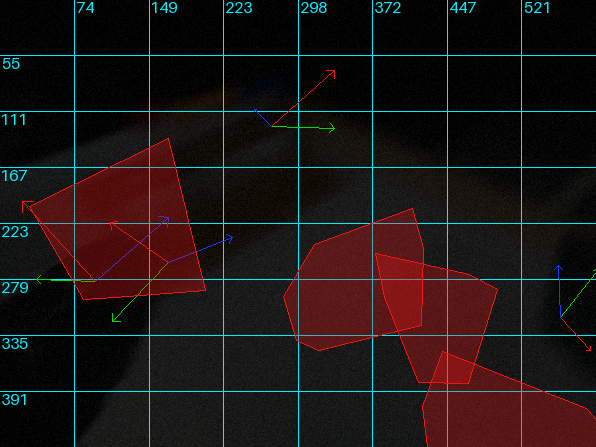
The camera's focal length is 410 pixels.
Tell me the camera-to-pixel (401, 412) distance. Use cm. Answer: Roughly 25.4cm.
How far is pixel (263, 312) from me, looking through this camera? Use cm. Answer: Roughly 31.8cm.
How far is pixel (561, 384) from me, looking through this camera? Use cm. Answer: Roughly 25.6cm.
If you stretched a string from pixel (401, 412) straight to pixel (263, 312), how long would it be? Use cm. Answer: Roughly 12.3cm.
